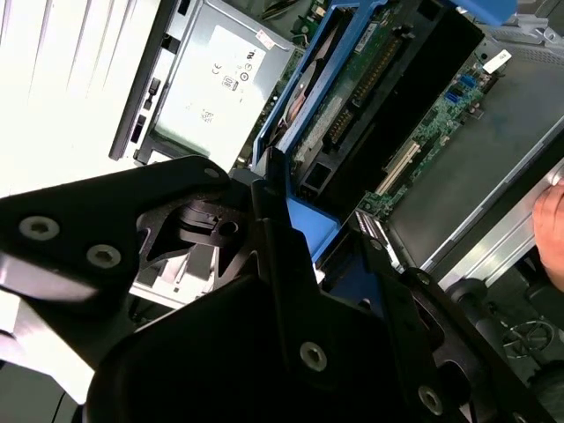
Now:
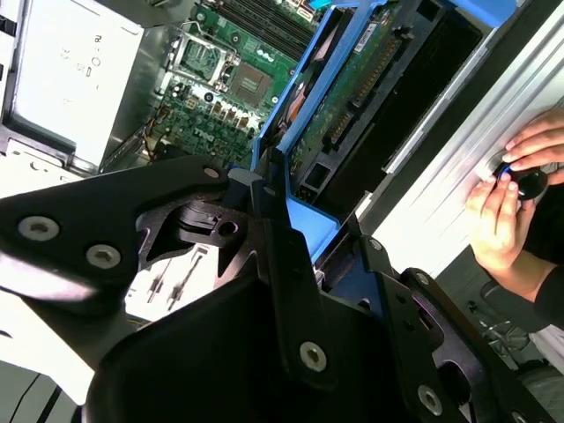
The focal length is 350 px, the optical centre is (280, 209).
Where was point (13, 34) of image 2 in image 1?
[175, 52]
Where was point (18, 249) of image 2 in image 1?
on the gripper
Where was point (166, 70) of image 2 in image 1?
hidden
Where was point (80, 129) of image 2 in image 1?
[216, 140]
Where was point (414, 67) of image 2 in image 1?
moved
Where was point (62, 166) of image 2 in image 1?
hidden
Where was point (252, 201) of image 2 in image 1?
on the gripper
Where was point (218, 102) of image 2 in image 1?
hidden
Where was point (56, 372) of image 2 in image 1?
on the gripper
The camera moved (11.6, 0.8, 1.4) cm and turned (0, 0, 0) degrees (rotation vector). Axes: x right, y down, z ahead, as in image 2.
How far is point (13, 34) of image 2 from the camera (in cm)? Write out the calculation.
Match in image 1: (175, 52)
Lens distortion: small
With the camera's turn undone = (175, 52) rotated by (0, 0, 0) degrees = (175, 52)
Shift in x = 175 - 13 = 162 px
Pixels from centre = 175 - 280 = -105 px
Depth = (focal length * move right - pixels from centre * move ahead) / shift = (350 * 11.6 - (-105) * 1.4) / 162 = (4060 - (-147)) / 162 = 4207 / 162 = 26.0 cm
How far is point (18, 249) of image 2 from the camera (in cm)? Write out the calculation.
Match in image 1: it moves with the camera, so can't triangulate
Depth by eye ~ 6.1 cm
